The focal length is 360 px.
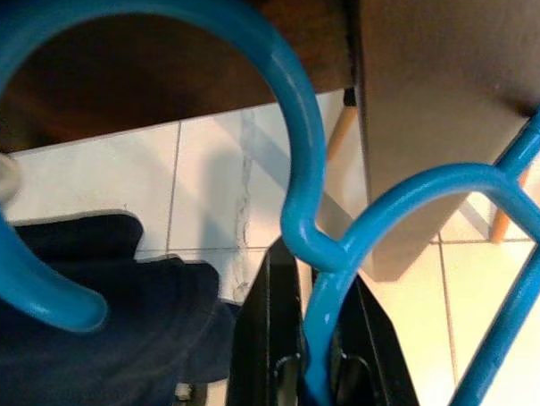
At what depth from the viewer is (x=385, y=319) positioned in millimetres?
76

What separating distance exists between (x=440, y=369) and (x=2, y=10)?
0.683 m

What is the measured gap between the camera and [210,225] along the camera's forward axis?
2.596 feet

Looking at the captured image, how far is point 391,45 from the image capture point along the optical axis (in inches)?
2.81

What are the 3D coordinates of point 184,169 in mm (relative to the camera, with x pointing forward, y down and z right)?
(845, -79, -200)

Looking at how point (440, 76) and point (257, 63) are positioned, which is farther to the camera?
point (440, 76)

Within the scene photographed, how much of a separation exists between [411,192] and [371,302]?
2.5 centimetres

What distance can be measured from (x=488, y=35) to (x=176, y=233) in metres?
0.788

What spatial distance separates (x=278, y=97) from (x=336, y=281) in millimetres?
37

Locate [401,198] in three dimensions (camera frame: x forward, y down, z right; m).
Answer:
(0.070, -0.001, 0.026)

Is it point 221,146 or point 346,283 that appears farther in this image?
point 221,146

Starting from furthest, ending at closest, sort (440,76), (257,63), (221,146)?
1. (221,146)
2. (440,76)
3. (257,63)

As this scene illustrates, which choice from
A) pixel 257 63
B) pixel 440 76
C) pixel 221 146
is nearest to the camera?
pixel 257 63

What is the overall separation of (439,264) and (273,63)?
2.132 ft

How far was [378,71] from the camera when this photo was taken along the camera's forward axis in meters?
0.080

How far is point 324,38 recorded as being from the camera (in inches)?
2.99

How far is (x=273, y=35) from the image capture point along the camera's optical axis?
0.198ft

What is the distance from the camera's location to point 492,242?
24.06 inches

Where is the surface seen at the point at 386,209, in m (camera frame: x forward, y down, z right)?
(0.071, 0.001, 0.023)

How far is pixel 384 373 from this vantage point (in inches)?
2.57

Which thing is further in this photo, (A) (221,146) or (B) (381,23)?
(A) (221,146)

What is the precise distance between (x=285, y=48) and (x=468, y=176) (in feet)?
0.153

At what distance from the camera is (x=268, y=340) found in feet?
0.232
